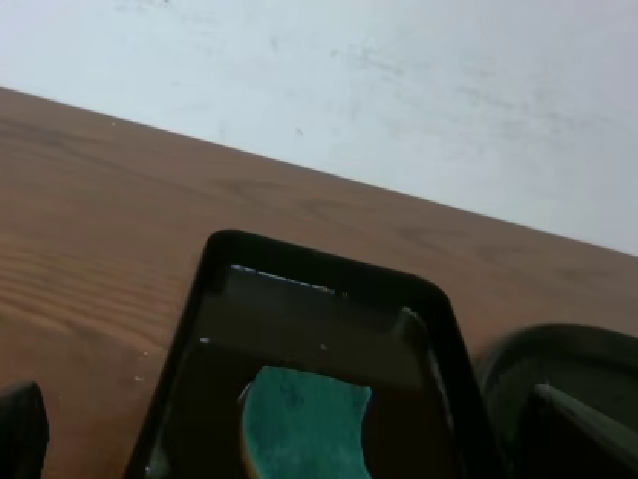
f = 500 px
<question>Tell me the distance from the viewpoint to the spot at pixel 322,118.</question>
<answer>58.6 cm</answer>
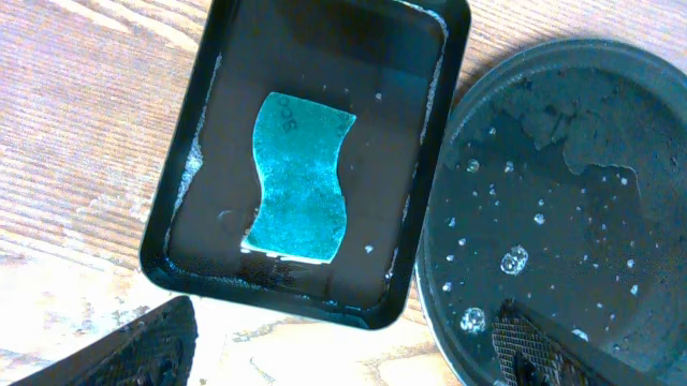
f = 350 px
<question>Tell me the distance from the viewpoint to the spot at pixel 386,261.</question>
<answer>29.2 cm</answer>
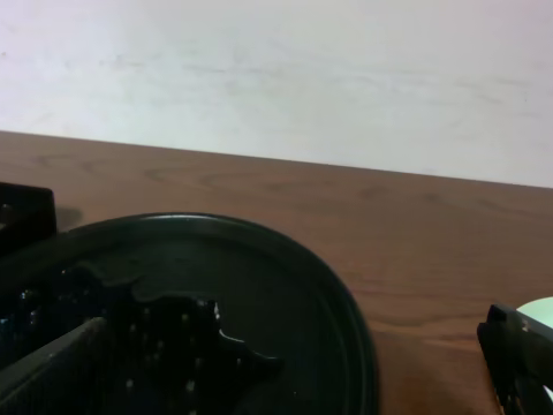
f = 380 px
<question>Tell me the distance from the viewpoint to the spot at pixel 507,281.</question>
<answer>37.0 cm</answer>
